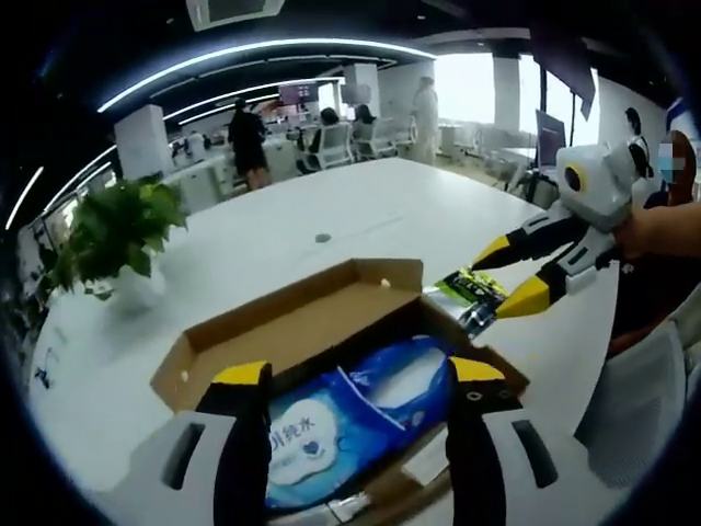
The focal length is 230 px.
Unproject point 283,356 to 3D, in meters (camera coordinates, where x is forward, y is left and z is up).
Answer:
(0.206, 0.074, -0.094)

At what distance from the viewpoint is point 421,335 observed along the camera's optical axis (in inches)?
9.72

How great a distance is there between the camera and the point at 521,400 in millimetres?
194

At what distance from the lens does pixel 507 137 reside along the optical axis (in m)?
3.293

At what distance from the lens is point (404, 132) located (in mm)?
3340

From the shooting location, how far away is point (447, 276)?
391 mm

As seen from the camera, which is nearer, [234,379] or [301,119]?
[234,379]

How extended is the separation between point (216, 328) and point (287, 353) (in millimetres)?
149

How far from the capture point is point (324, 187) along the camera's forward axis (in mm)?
821

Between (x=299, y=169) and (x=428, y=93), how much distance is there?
83.36 inches

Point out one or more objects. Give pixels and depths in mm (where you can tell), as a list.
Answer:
- potted plant (115, 237)
- cardboard shoe box (290, 320): 296 mm
- dark green packet (472, 288): 359 mm
- round grommet (322, 237): 531 mm

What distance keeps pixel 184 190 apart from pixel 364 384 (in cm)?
311.3

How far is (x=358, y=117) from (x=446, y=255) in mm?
3225

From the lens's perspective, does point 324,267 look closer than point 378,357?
No

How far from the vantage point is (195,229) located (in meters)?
0.664

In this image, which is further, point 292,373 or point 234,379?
point 292,373

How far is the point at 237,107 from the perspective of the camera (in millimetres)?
1896

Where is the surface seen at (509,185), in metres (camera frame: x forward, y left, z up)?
(1.938, -1.564, 0.783)
